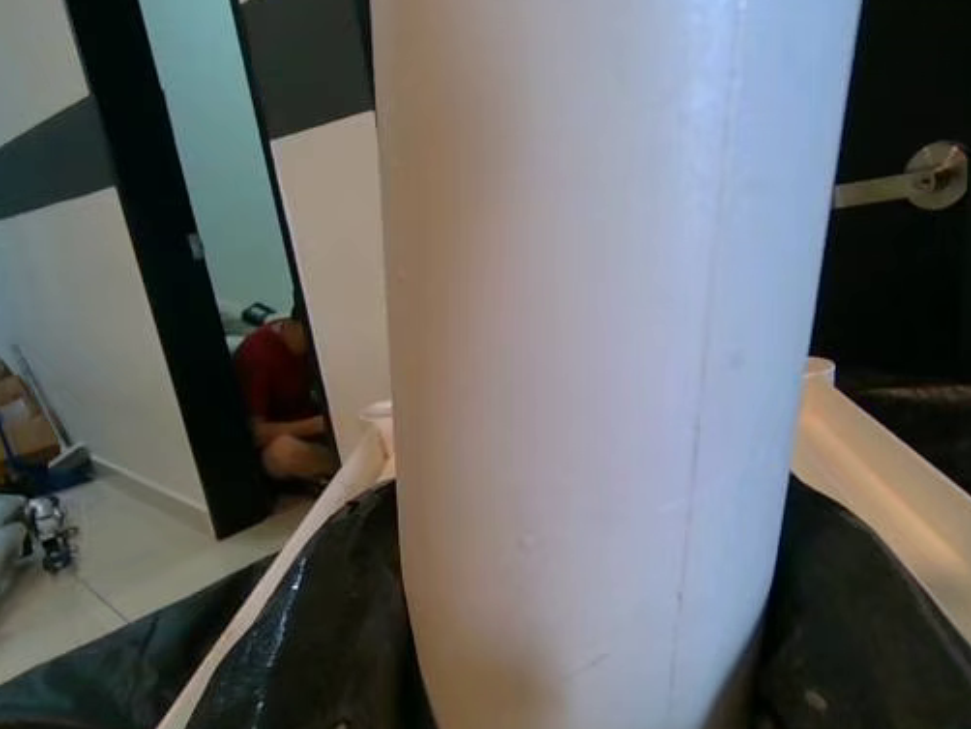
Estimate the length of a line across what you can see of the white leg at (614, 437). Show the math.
Actual size ≈ 3.4 cm
Edge pixels: (397, 437), (790, 437)
Size in pixels = 790 − 397 = 393 px
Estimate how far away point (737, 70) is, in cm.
5.5
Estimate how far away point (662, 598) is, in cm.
6.2
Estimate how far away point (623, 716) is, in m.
0.064
